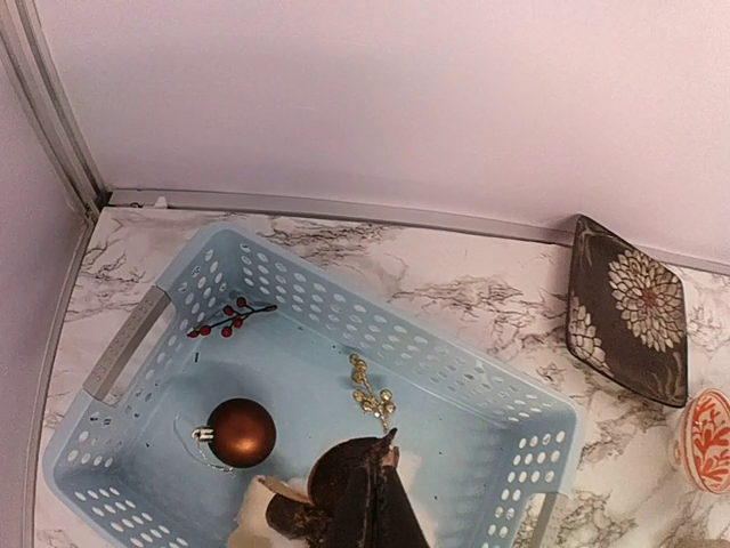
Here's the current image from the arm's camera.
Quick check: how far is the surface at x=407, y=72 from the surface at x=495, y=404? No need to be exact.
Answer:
Around 27 cm.
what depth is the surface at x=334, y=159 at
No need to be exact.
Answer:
The surface at x=334, y=159 sits about 35 cm away.
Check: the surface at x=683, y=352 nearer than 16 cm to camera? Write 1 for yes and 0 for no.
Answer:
0
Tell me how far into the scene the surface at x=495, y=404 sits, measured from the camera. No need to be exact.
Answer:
Estimated at 28 cm.
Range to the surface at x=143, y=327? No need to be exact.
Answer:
I'd estimate 21 cm.
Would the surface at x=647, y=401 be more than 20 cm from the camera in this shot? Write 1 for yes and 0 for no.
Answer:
1
